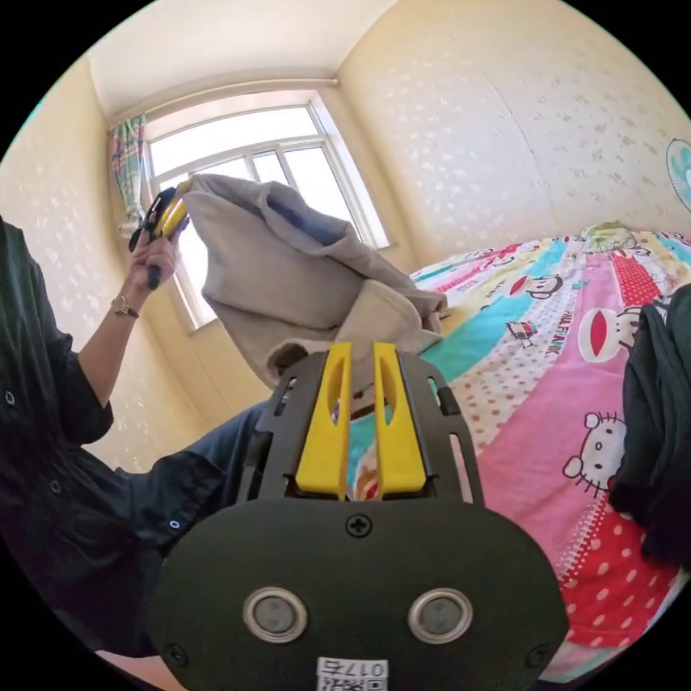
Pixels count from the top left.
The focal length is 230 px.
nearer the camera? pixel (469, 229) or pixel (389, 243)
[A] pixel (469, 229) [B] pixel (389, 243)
A

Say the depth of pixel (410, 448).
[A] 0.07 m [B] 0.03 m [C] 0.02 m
A

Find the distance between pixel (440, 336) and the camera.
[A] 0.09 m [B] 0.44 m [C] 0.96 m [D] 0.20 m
B

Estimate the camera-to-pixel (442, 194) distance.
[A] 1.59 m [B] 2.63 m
A

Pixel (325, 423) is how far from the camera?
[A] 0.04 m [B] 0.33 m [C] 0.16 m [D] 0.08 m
D

